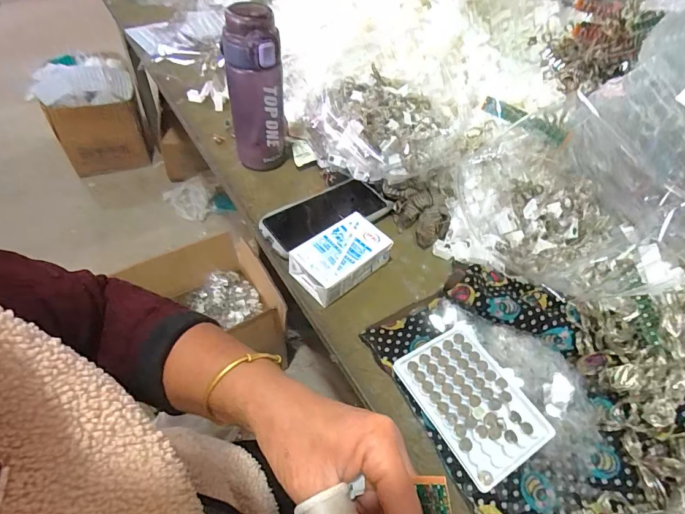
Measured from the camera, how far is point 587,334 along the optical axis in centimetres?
39.3

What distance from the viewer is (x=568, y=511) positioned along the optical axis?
0.33 metres

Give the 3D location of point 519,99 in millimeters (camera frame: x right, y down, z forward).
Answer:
(282, -252, 614)

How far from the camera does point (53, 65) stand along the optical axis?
142.9cm

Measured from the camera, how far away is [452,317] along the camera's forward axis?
1.417 ft

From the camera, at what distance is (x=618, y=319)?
38.5cm

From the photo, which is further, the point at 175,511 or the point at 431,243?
the point at 431,243

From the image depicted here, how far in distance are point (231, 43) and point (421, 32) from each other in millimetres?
334

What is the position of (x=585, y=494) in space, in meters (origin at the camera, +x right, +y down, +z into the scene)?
(0.212, 0.206, 0.336)

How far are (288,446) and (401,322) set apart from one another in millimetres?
229

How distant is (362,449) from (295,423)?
0.137 feet

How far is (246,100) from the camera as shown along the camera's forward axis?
0.56 meters

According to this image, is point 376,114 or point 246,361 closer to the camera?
point 246,361

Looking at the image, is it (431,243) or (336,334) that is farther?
(431,243)

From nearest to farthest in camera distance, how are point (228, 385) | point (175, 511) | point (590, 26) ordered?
point (175, 511) → point (228, 385) → point (590, 26)

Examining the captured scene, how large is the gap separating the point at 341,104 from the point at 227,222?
98.9 centimetres

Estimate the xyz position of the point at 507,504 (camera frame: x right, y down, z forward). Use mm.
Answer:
(139, 209, 325)

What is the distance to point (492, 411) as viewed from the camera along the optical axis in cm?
36.0

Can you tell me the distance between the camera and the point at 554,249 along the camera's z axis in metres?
0.44

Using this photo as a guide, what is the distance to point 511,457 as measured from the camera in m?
0.34

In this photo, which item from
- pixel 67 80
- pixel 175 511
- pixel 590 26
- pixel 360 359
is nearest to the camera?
pixel 175 511

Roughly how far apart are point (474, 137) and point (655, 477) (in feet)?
1.46

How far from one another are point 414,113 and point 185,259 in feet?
2.44
